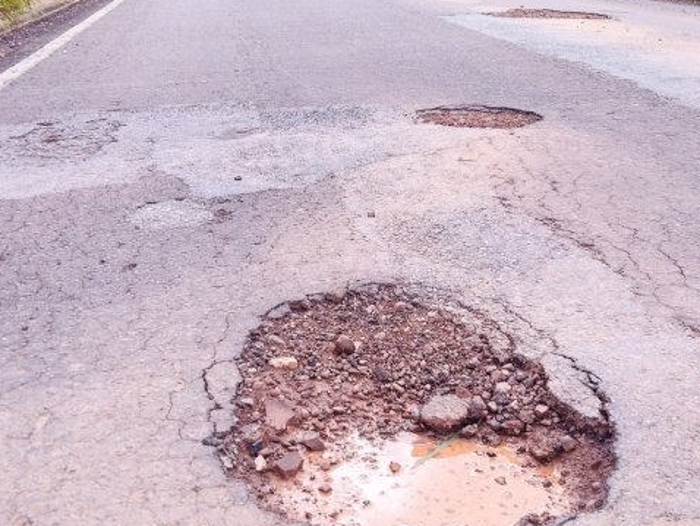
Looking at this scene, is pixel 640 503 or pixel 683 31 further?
pixel 683 31

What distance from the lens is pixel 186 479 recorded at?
1.82m

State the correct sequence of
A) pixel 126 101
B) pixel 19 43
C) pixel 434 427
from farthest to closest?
pixel 19 43 → pixel 126 101 → pixel 434 427

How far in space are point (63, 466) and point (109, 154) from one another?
8.17ft

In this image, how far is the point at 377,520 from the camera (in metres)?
1.75

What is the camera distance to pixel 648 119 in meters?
4.56

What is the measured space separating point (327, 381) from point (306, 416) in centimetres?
16

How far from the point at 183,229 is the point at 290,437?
138cm

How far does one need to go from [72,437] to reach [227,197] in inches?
66.4

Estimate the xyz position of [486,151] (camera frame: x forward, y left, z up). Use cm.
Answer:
(398, -63, 52)

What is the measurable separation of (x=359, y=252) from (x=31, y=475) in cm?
136

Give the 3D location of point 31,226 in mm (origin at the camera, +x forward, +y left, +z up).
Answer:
(3247, 1169, 136)

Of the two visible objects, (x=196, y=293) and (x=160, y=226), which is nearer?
(x=196, y=293)

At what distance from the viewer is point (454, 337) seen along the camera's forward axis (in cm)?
239

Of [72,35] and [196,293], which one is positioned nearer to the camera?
[196,293]

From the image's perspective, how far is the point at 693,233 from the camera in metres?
3.02

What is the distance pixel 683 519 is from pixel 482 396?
1.97 ft

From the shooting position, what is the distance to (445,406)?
2102mm

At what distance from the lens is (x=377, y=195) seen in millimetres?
3490

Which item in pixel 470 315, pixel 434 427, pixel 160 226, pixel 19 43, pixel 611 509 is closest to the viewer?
pixel 611 509

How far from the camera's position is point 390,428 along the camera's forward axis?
81.3 inches

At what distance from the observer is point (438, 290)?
104 inches

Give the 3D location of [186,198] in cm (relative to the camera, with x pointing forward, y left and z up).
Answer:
(352, 66, 26)
